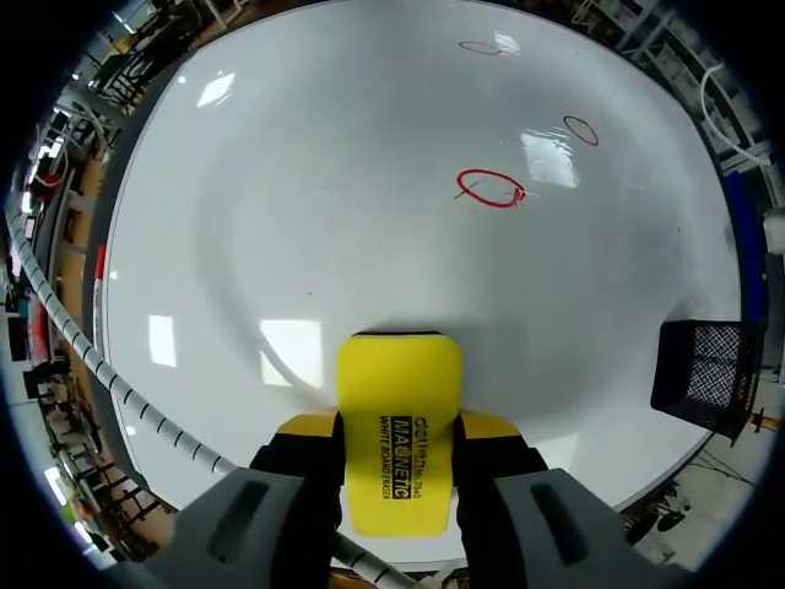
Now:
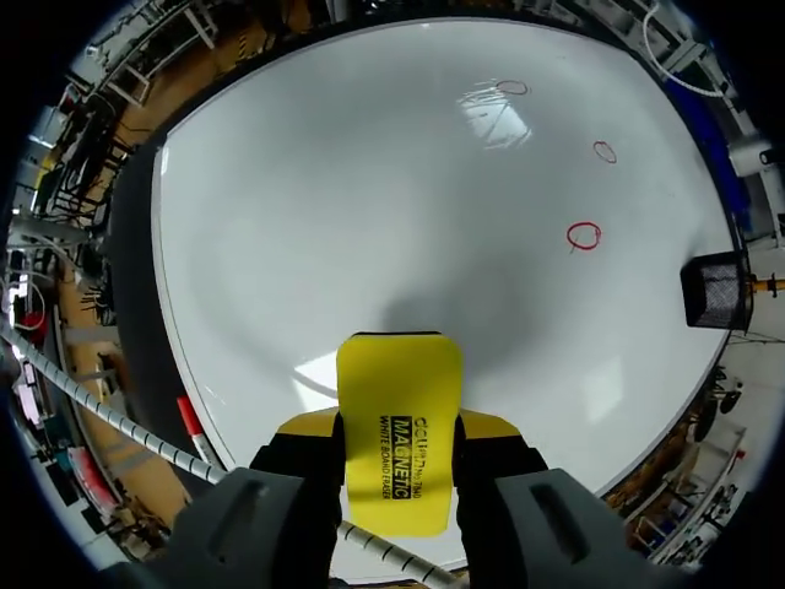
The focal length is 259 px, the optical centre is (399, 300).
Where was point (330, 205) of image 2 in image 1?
[240, 112]
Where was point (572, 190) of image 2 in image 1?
[494, 137]
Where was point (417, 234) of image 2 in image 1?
[278, 139]
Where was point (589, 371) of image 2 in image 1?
hidden
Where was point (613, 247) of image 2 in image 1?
[542, 222]
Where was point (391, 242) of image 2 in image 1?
[257, 142]
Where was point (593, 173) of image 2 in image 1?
[544, 136]
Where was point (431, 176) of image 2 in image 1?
[323, 95]
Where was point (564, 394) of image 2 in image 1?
hidden
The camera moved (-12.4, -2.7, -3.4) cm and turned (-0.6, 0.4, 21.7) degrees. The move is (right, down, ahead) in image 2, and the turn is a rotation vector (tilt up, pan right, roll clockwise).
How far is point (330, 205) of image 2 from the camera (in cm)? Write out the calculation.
Match in image 1: (240, 112)
Lens distortion: too large to triangulate
Depth by eye ≈ 16.4 cm
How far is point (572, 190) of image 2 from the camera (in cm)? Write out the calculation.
Match in image 1: (494, 137)
Lens distortion: too large to triangulate
Depth by eye ≈ 16.1 cm
